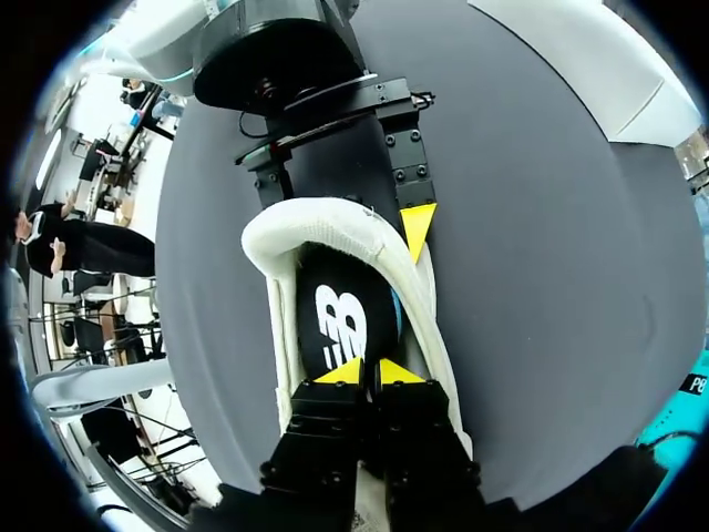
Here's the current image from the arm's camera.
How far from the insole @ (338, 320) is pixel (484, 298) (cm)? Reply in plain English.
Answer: They're about 11.2 centimeters apart.
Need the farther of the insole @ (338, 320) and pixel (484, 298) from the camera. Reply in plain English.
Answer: Pixel (484, 298) lies farther out.
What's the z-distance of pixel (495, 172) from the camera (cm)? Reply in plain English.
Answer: About 16.0 centimeters from the camera.
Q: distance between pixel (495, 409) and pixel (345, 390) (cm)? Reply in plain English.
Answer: I'd say 14.7 centimeters.
